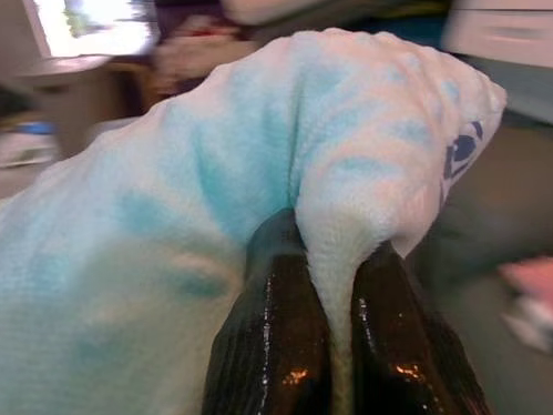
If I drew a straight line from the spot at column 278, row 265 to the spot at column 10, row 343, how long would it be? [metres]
around 0.053 m
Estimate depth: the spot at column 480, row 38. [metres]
around 0.869 m
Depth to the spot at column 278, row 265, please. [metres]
around 0.070 m
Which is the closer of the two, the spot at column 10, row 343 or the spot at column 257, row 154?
the spot at column 10, row 343
